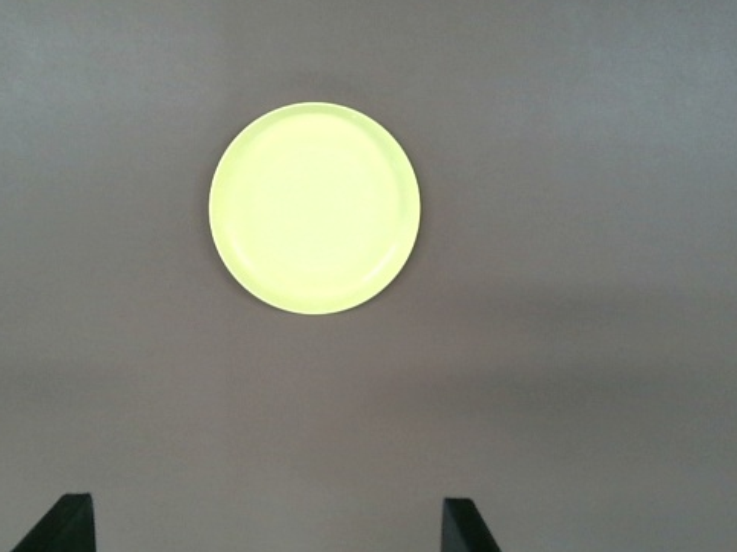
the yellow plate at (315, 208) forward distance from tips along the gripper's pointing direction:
38 centimetres
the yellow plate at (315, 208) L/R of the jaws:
right
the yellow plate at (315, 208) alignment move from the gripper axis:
right 2 centimetres, then up 10 centimetres
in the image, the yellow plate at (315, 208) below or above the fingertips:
above
